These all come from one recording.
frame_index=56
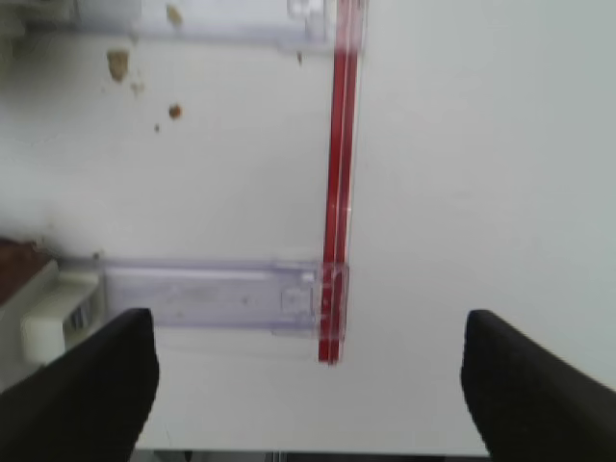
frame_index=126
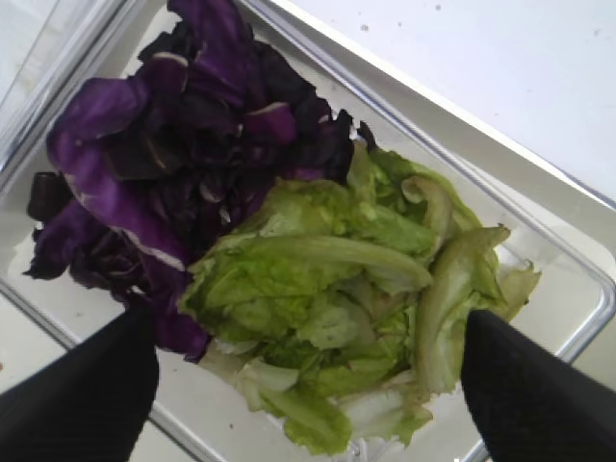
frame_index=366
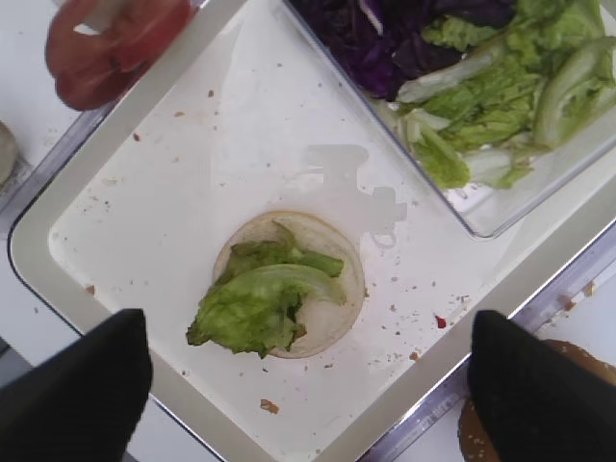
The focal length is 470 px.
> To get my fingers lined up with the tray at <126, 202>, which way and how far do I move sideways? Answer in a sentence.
The arm's lateral step to align the jaws with the tray at <126, 202> is 4.6 inches left.
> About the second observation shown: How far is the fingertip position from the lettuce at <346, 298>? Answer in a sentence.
The separation between the fingertips and the lettuce at <346, 298> measures 2.5 inches.
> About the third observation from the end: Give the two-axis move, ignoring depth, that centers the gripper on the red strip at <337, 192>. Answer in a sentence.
Before approaching the red strip at <337, 192>, the arm must first move 0.5 inches right and 0.2 inches up.
